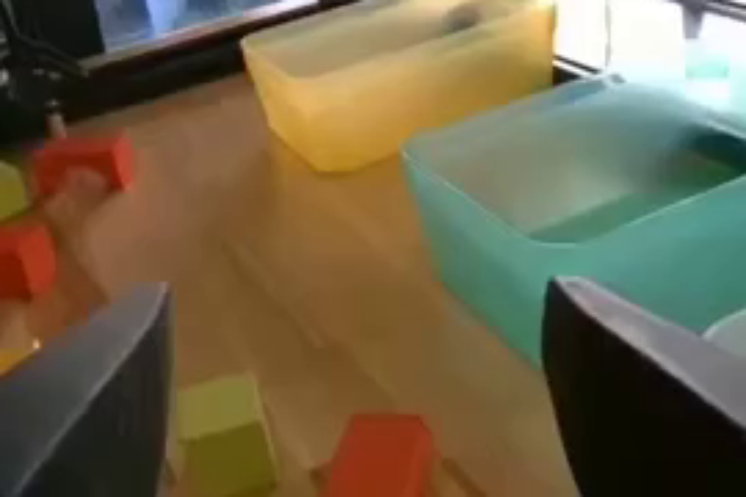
Need the closer of the yellow bin near x=385, y=67 and the orange block near x=379, y=473 to the camera.
the orange block

Range to the teal bin near x=736, y=205 (cm)?
33.0 cm

real length of the light green block near x=225, y=437 (cm)?
4.2 cm

